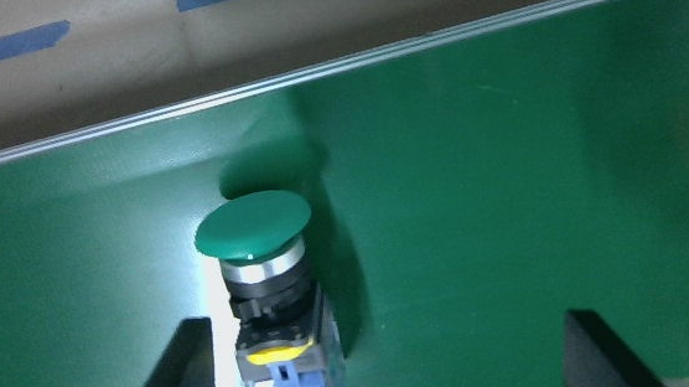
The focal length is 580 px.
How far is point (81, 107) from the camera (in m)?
0.267
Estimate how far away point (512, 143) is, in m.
0.198
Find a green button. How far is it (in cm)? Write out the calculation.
Pixel: (253, 225)
Endpoints: (196, 245), (308, 207)
Apparent size = sqrt((308 - 196)^2 + (245 - 207)^2) = 118 px
Actual size ≈ 3.8 cm
Depth = focal length * actual size / apparent size = 580 * 3.8 / 118 = 18.7 cm
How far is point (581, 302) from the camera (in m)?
0.212
